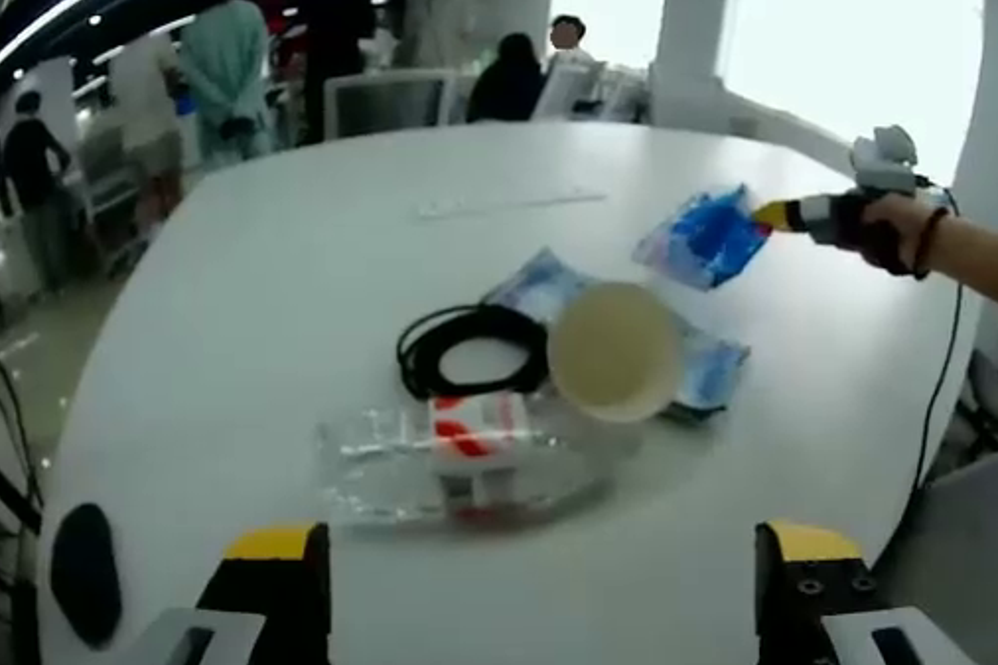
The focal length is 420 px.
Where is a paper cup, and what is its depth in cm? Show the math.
Position in the image: (616, 364)
Edges: (615, 283), (615, 421)
Apparent span = 421 - 283 = 138 px
True span ≈ 6.8 cm
Distance from the camera = focal length * true span / apparent span = 420 * 6.8 / 138 = 20.7 cm
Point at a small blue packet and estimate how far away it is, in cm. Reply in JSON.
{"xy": [705, 245], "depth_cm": 35.0}
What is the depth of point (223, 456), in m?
0.22
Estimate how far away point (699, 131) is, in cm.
141.8
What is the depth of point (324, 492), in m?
0.21
